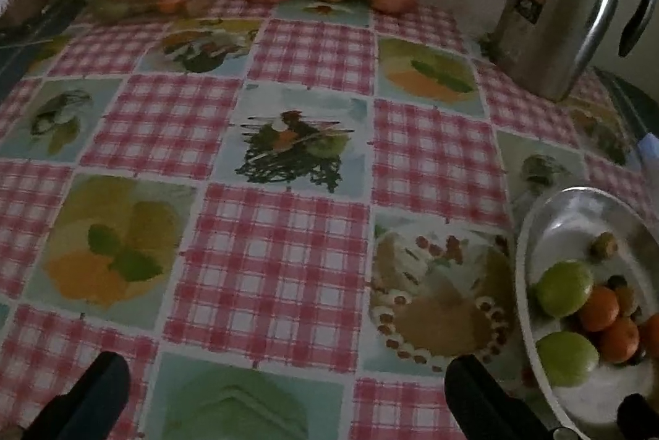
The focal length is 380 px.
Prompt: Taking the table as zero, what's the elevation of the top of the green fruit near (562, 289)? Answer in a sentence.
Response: It reaches 4.8 cm.

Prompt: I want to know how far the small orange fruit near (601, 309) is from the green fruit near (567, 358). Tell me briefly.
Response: Straight line: 6.0 cm.

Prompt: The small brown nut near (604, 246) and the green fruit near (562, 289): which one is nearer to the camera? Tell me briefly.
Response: The green fruit, by the look of it.

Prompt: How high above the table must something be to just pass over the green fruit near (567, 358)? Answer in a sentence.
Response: Its top is 3.5 cm up.

